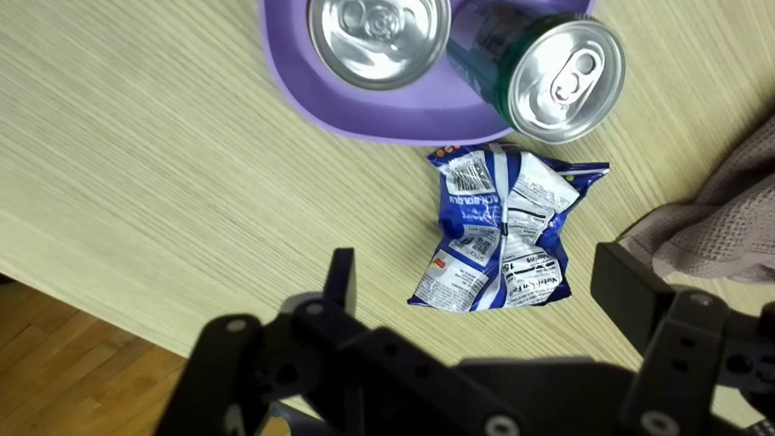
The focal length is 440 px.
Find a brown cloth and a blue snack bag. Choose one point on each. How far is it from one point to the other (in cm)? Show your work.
Brown cloth: at (706, 238), depth ≈ 33.6 cm
Blue snack bag: at (512, 192), depth ≈ 30.5 cm
Gap across the image ≈ 15.9 cm
Depth gap = 33.6 − 30.5 = 3.1 cm
Total distance = √(gap across the image² + depth gap²) = √(15.9² + 3.1²) = 16.2 cm
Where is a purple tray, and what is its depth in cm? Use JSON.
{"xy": [432, 112], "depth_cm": 30.1}
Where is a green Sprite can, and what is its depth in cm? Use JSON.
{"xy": [536, 58], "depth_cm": 18.6}
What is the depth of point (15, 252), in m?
0.323
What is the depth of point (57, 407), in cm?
147.0
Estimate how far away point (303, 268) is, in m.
0.367
